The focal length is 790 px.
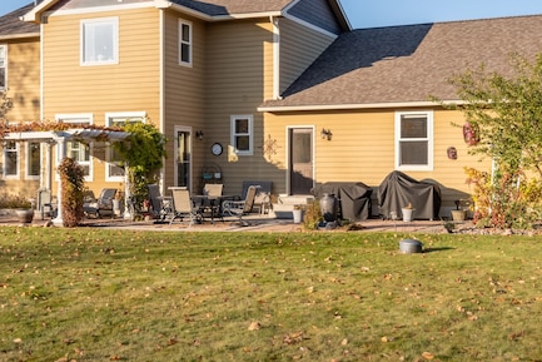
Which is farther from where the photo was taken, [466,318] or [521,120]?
[521,120]

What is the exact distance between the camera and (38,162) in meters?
25.3

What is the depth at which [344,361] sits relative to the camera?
23.9 feet

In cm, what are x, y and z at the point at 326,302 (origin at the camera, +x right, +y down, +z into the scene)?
(66, 146, 952)

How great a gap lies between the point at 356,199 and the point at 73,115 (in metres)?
9.11

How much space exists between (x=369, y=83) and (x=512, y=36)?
4.83 m

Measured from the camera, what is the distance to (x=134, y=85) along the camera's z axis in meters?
22.1

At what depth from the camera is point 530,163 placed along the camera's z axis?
654 inches

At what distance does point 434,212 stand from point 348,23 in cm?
1031

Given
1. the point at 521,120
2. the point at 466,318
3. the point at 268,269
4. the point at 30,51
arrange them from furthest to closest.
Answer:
1. the point at 30,51
2. the point at 521,120
3. the point at 268,269
4. the point at 466,318

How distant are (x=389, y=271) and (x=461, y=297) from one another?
1.90m

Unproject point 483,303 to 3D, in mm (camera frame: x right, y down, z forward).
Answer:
(2497, 1438, 9288)

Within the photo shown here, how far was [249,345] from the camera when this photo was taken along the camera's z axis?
7855mm

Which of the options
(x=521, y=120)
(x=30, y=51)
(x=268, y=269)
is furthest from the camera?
(x=30, y=51)

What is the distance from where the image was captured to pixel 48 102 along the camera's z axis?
2372 centimetres

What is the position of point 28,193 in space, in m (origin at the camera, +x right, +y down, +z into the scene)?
(-7.82, 0.40, 25.36)

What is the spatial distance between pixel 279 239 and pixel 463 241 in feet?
11.3

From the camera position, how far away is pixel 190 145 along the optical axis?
2310cm

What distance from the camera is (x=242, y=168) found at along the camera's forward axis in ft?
75.8

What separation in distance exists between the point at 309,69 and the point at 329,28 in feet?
9.49

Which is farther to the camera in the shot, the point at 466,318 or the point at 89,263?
the point at 89,263

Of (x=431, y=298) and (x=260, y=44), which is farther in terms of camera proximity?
(x=260, y=44)

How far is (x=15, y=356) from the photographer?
25.8 feet
